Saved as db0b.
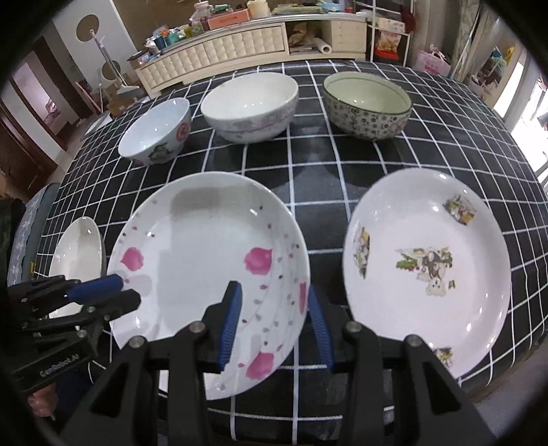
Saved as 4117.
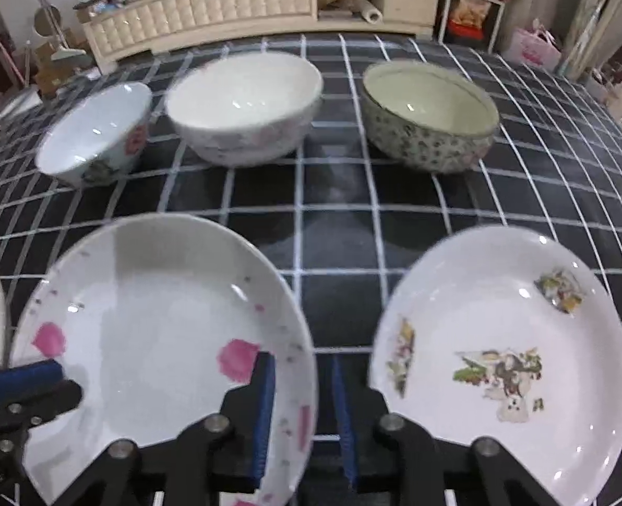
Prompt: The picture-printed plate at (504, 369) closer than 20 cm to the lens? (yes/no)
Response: yes

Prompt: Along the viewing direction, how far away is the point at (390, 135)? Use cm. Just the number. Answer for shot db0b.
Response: 18.2

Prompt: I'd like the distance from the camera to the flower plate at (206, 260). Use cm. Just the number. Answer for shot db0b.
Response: 17.7

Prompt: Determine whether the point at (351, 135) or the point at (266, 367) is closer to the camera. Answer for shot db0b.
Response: point at (266, 367)

